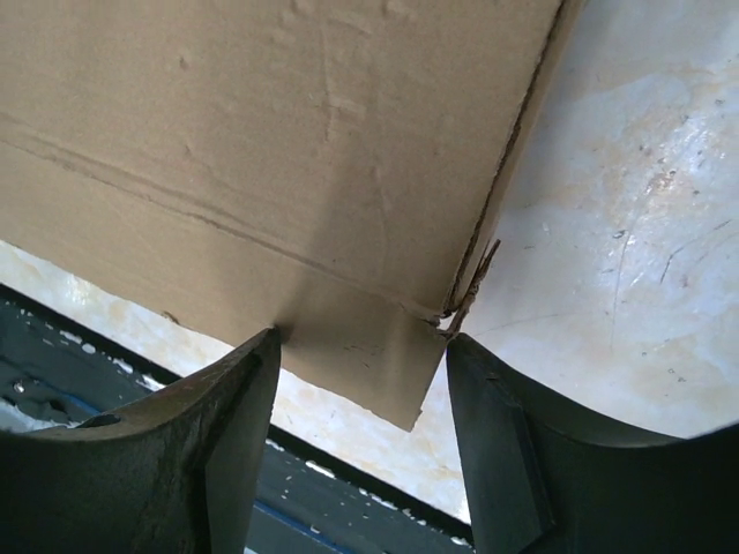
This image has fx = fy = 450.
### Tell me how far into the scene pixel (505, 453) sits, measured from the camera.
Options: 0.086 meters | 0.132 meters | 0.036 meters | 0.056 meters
0.086 meters

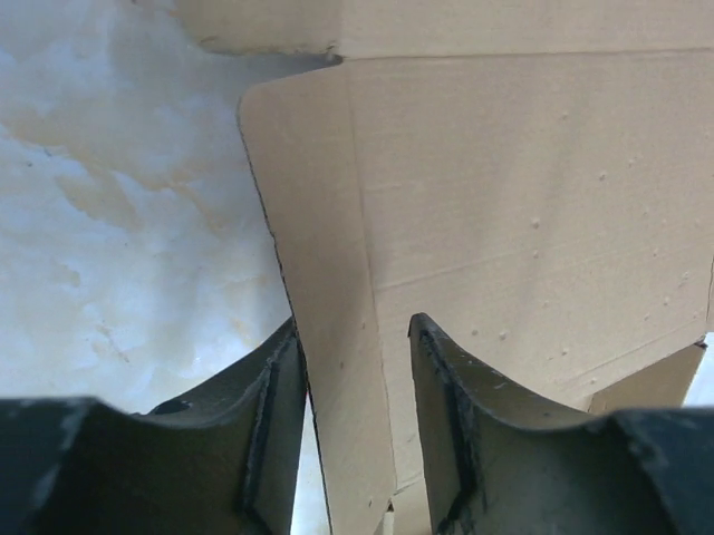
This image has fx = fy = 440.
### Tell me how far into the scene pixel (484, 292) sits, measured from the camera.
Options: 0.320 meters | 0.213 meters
0.213 meters

